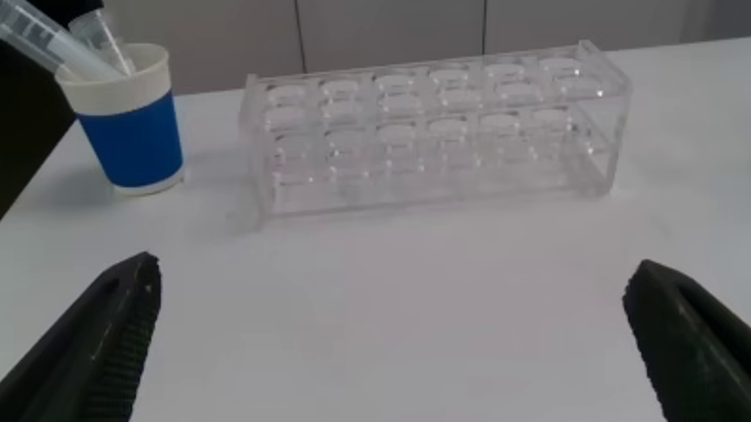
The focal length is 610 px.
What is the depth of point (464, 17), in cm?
130.1
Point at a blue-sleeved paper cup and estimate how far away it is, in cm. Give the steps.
Position in the image: (125, 108)
Endpoints: (117, 80), (154, 191)
Size in pixels = √((154 − 117)² + (191 − 80)²) = 117 px
Actual size ≈ 8.6 cm
Depth = focal length × actual size / size in pixels = 610 × 8.6 / 117 = 44.8 cm
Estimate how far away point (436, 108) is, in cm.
37.5
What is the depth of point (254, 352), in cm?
32.6
